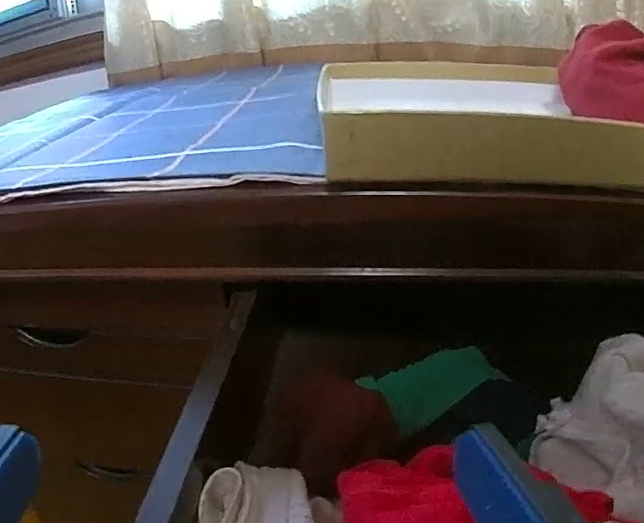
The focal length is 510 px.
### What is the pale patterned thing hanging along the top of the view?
It is a curtain hanging by the window.

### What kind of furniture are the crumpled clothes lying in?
An open wooden drawer

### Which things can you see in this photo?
I can see a curtain, a blue checked cloth, a shallow open box, a wooden cabinet with an open drawer, and red, green and white fabric items.

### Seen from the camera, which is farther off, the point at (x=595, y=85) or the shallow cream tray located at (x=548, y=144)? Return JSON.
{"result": "point at (x=595, y=85)"}

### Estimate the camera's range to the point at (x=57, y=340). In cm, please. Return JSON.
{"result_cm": 34.6}

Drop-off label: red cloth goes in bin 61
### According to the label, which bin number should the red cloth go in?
The red cloth should go in bin 61.

